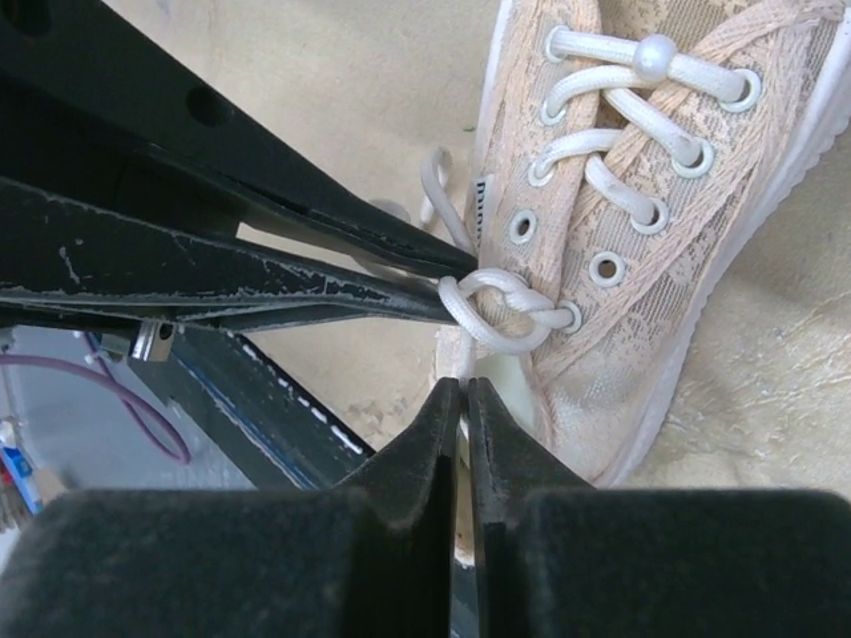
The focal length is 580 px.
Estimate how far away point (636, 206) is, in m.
0.134
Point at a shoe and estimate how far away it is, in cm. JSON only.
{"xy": [668, 105], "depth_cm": 12.9}
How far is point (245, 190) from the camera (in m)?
0.125
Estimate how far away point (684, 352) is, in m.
0.186
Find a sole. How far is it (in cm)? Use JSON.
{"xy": [821, 125], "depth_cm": 12.6}
